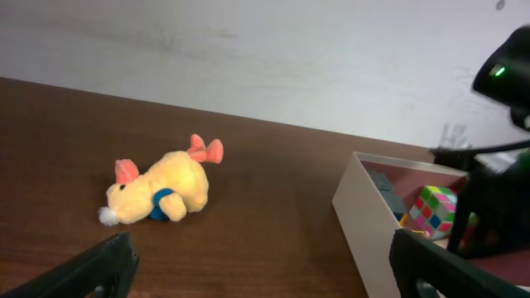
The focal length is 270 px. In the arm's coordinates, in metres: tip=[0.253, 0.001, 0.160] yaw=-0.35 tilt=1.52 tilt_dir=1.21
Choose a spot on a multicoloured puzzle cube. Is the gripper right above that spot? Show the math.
Multicoloured puzzle cube: at (433, 209)
Spot straight below the gripper: below the image
Gap right in the image ≈ 0.271 m
Gap up in the image ≈ 0.222 m
Image right, in the arm's axes = (cos(yaw), sin(yaw)) = (cos(-0.35), sin(-0.35)) = (0.939, -0.343)
Image up, in the arm's axes = (-sin(yaw), cos(yaw)) = (0.343, 0.939)
Move = gap right * image right + gap up * image up = 0.271 * (0.939, -0.343) + 0.222 * (0.343, 0.939) = (0.331, 0.116) m
Target = tip + move = (0.253, 0.001) + (0.331, 0.116) = (0.584, 0.117) m
Length of the move = sqrt(0.331^2 + 0.116^2) = 0.351 m
Lined up (within 0.02 m)? 0.351 >= 0.02, so no
